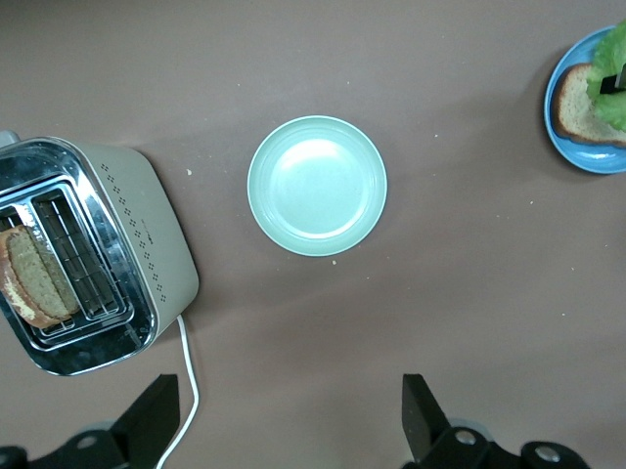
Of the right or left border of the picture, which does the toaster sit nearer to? left
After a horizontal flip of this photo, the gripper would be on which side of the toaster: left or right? left
